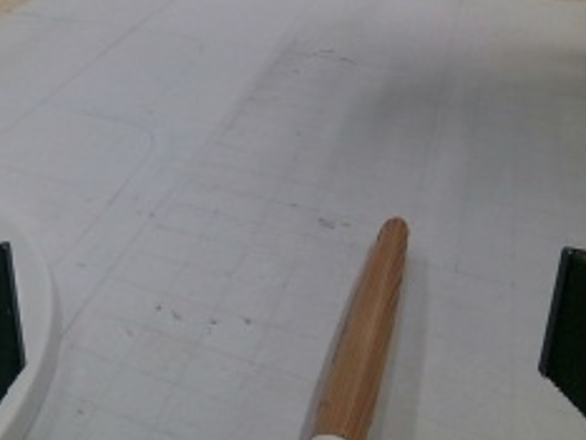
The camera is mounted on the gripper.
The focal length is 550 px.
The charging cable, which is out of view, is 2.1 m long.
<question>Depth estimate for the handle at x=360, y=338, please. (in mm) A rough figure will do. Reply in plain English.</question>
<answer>Depth: 197 millimetres.</answer>
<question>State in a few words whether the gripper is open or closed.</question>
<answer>Wide open</answer>
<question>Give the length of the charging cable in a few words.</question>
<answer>2.1 m</answer>
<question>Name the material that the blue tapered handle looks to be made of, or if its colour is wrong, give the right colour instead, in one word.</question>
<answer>Brown</answer>
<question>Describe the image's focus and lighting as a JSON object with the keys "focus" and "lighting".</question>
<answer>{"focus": "slightly soft", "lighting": "dim, with soft shadows"}</answer>
